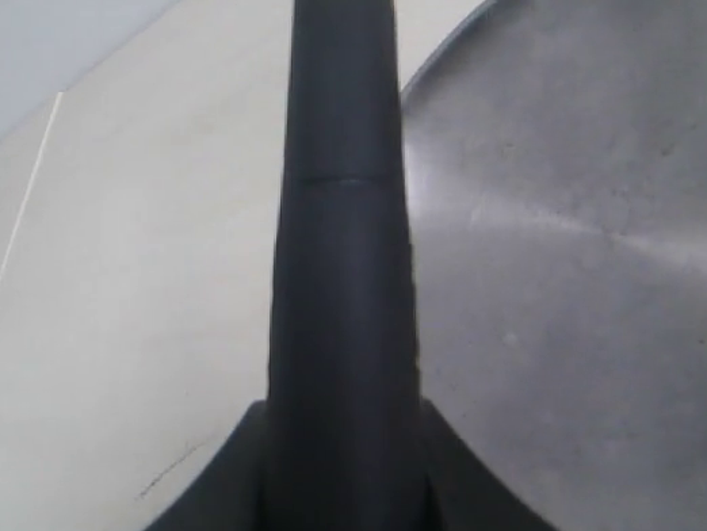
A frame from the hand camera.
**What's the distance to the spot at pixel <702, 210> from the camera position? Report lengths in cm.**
17.9 cm

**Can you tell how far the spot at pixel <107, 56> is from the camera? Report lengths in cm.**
62.4 cm

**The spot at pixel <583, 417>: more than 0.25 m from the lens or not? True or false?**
false

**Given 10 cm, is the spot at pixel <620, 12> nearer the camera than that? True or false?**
false

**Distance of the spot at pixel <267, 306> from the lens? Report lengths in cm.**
30.5 cm

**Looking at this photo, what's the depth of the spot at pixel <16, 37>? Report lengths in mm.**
623 mm

